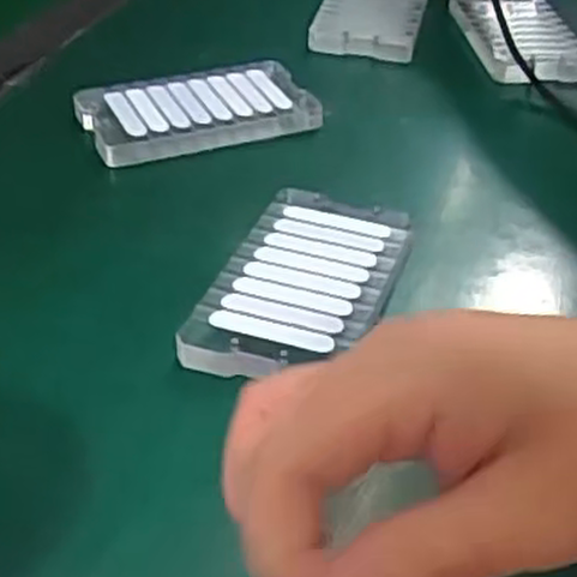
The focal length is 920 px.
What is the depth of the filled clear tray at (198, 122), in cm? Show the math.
Opposite edges: (84, 131), (314, 95)
True size ≈ 12.9 cm
Apparent size = √((314 − 84)² + (131 − 95)²) = 233 px
Distance from the camera = focal length × true size ÷ apparent size = 920 × 12.9 ÷ 233 = 50.9 cm
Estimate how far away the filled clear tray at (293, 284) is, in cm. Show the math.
Opposite edges: (179, 363), (409, 218)
True size ≈ 11.6 cm
Apparent size = √((409 − 179)² + (363 − 218)²) = 272 px
Distance from the camera = focal length × true size ÷ apparent size = 920 × 11.6 ÷ 272 = 39.2 cm
